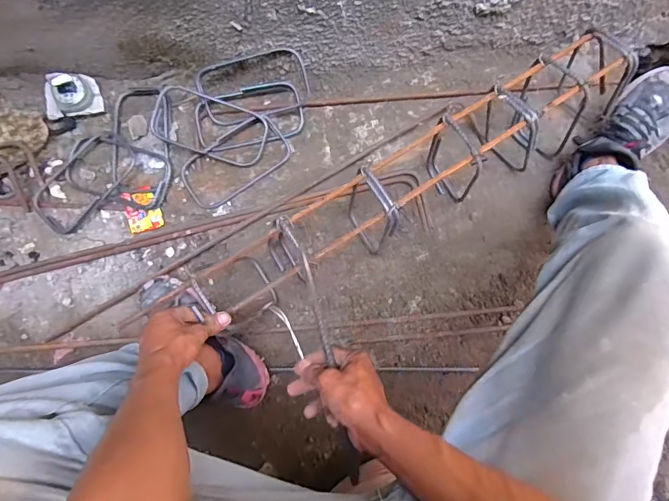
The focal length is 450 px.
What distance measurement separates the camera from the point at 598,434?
393 mm

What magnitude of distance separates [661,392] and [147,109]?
913 millimetres

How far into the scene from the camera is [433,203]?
0.859 metres

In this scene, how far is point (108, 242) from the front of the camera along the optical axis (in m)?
0.870

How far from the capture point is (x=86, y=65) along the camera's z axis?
878 mm

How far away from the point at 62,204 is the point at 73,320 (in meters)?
0.224

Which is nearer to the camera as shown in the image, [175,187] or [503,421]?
[503,421]

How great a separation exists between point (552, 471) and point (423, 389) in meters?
0.412

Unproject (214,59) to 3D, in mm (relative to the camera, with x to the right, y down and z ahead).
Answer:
(-223, -357, 841)

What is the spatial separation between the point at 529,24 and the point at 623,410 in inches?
28.25

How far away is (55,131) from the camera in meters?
0.879

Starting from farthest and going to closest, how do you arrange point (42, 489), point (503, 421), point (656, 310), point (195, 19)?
1. point (195, 19)
2. point (503, 421)
3. point (656, 310)
4. point (42, 489)

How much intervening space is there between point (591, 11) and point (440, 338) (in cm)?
66.4

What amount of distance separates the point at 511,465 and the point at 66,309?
0.782 meters

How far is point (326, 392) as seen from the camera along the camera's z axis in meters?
0.484

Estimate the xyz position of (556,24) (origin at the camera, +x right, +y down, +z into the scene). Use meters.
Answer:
(0.420, -0.429, 0.832)

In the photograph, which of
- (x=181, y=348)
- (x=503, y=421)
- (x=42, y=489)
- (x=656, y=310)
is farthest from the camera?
(x=181, y=348)

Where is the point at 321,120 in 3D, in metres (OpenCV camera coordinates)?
(-0.026, -0.260, 0.894)

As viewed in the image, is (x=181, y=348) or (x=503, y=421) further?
(x=181, y=348)

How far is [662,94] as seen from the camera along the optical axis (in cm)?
74.5

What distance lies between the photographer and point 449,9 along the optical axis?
2.492 feet

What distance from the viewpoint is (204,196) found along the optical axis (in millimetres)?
869

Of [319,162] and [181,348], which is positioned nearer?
[181,348]
